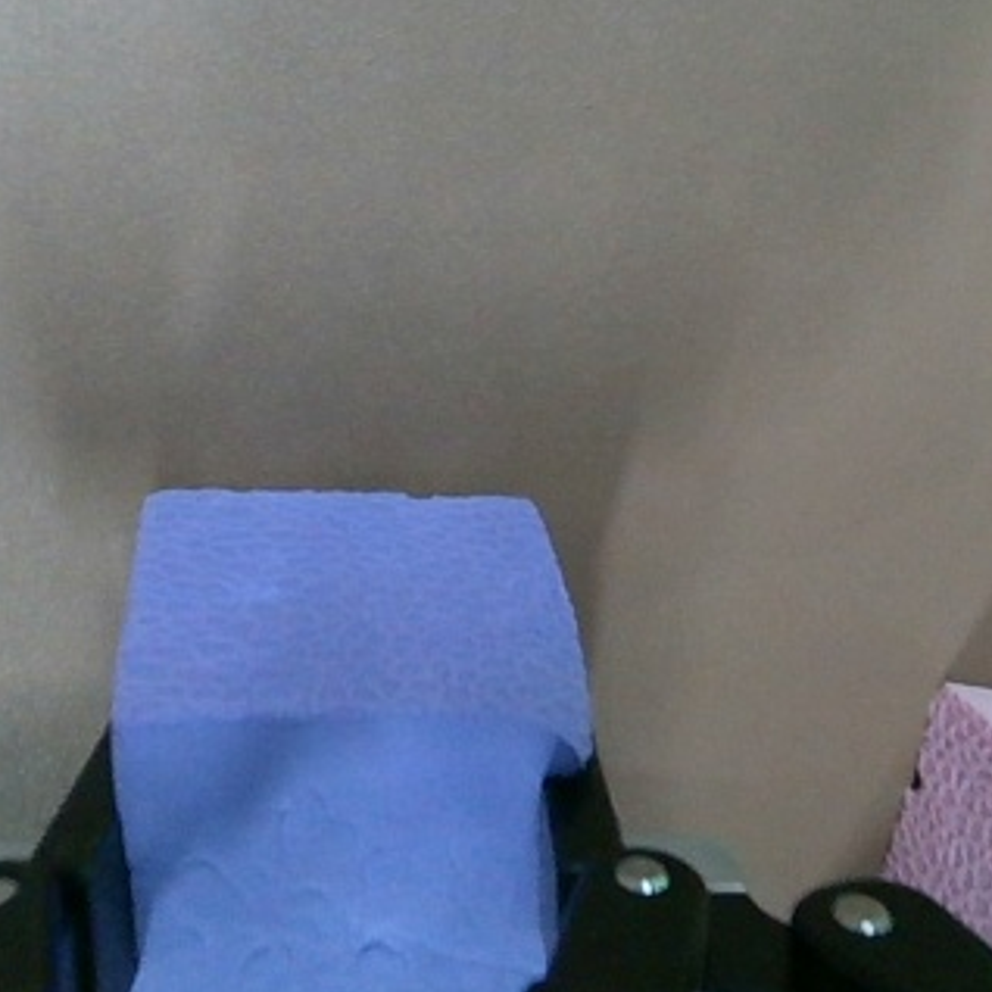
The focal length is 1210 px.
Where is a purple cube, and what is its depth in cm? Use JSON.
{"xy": [347, 672], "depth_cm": 13.3}
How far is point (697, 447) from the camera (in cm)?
20.1
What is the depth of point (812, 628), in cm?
21.3
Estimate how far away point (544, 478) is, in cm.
19.7
